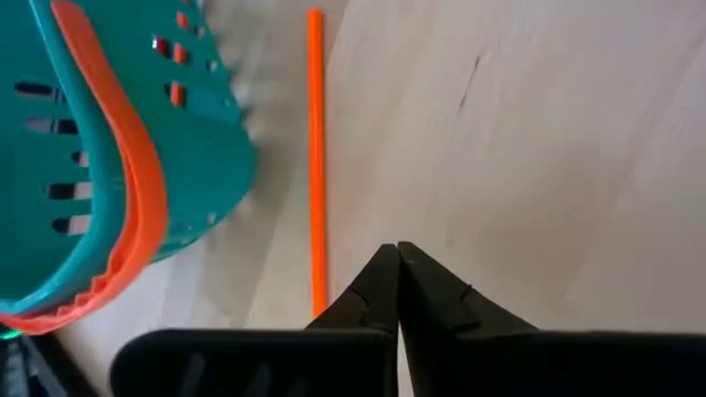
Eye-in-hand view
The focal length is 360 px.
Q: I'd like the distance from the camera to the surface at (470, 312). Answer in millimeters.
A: That's 66 millimeters.
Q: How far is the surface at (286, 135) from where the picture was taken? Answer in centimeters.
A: About 19.9 centimeters.
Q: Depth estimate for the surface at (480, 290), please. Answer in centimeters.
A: Somewhere near 15.2 centimeters.
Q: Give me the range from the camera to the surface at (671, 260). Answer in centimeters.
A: I'd estimate 12.2 centimeters.
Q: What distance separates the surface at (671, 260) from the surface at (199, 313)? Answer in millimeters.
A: Looks like 249 millimeters.
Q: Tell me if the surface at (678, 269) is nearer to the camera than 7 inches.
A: Yes.
